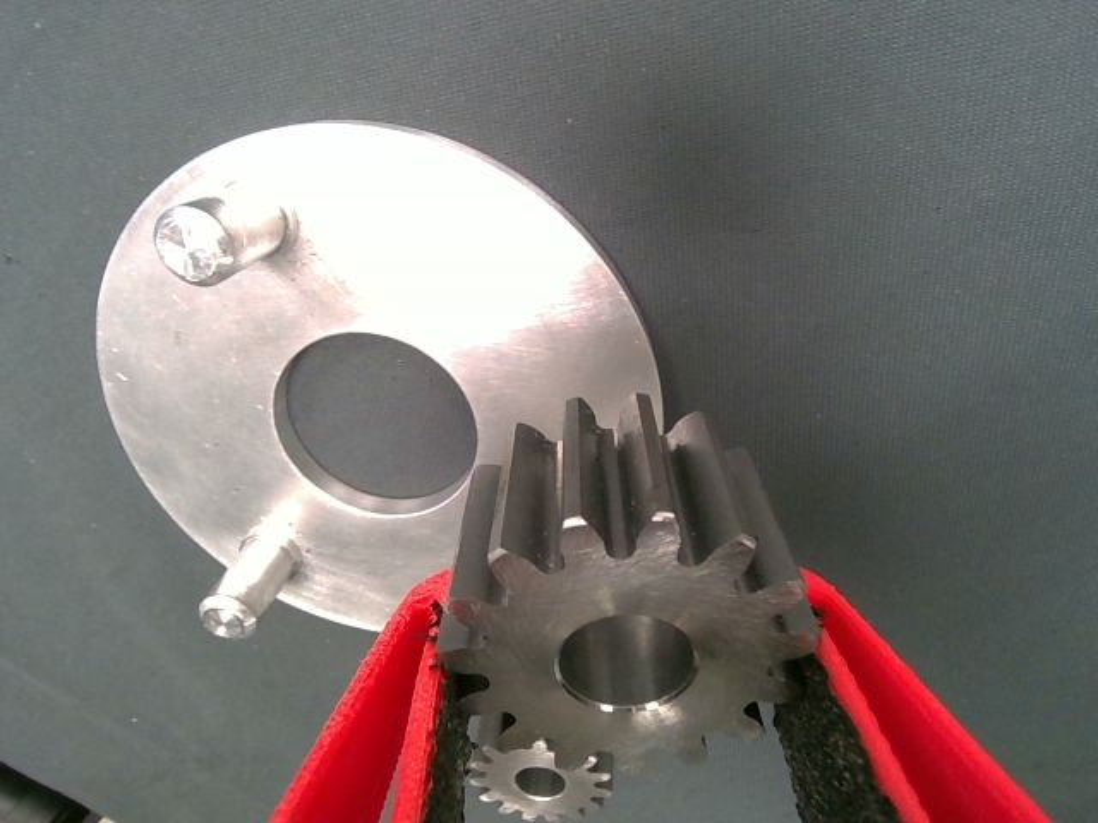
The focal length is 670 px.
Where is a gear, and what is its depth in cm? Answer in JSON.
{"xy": [627, 595], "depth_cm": 7.0}
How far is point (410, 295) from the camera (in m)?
0.137
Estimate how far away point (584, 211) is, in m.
0.132
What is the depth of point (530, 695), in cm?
7.7
